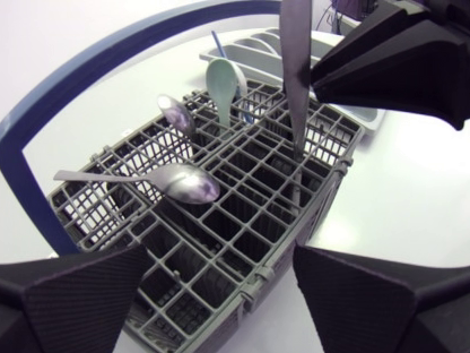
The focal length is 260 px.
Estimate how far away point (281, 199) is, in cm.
14.7
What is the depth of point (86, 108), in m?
0.481
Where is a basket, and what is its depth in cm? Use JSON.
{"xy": [180, 318], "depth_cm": 20.7}
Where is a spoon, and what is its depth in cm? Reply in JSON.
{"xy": [175, 112], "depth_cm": 16.2}
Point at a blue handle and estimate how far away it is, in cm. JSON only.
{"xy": [107, 54], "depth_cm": 7.6}
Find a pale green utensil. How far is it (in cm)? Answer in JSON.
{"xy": [223, 83], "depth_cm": 18.4}
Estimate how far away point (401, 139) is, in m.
0.351
